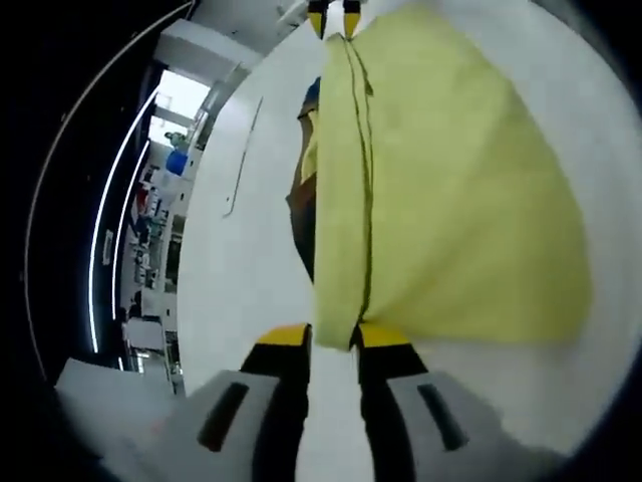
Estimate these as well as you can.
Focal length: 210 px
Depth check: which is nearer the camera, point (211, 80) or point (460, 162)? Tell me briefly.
Point (460, 162) is closer.
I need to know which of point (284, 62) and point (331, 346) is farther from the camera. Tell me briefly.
Point (284, 62) lies farther out.
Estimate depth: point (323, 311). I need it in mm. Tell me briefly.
Roughly 134 mm from the viewpoint.
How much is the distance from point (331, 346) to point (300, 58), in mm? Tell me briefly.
About 498 mm.
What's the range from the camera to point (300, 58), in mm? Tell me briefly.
It's roughly 331 mm from the lens.
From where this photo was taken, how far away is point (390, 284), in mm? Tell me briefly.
Somewhere near 118 mm.
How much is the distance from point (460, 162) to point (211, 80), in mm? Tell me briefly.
It comes to 4962 mm.
